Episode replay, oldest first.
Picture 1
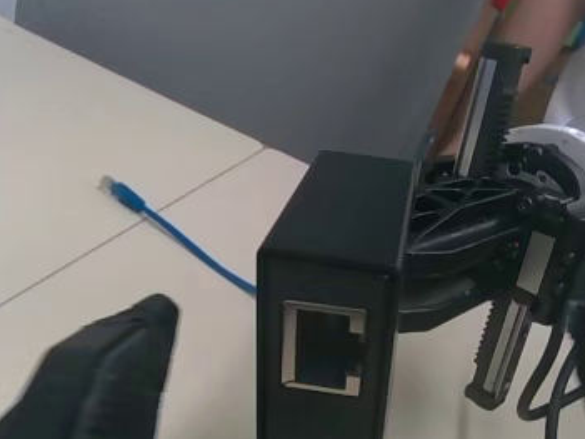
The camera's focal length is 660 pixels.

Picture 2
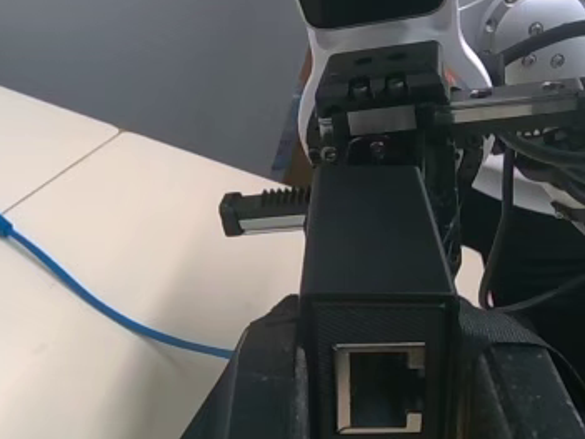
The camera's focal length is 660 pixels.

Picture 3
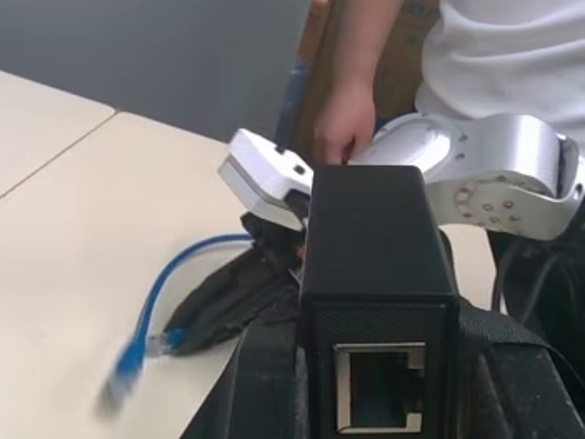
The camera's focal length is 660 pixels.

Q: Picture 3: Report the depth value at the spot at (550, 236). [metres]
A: 0.38 m
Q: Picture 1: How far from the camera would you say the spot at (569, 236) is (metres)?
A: 0.18 m
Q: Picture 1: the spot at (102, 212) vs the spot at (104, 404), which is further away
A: the spot at (102, 212)
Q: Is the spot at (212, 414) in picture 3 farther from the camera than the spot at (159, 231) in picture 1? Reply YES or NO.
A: NO
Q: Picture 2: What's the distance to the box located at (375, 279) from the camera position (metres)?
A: 0.09 m
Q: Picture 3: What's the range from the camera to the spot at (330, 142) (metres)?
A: 0.75 m
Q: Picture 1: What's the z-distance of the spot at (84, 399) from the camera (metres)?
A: 0.07 m
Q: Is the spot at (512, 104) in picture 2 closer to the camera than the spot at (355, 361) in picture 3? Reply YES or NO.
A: NO
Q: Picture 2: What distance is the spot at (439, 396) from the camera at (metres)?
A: 0.08 m
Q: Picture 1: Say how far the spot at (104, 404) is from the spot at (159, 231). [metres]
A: 0.47 m
